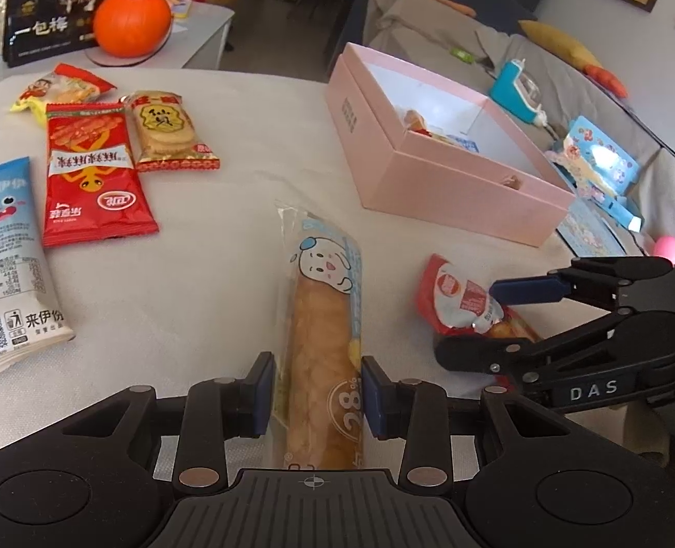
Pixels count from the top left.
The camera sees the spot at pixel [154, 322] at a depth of 15.5 centimeters.
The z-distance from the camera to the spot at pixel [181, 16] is 80.5 centimeters.
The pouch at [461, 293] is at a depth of 20.9 centimeters.
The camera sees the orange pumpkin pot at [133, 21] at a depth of 48.9 centimeters.
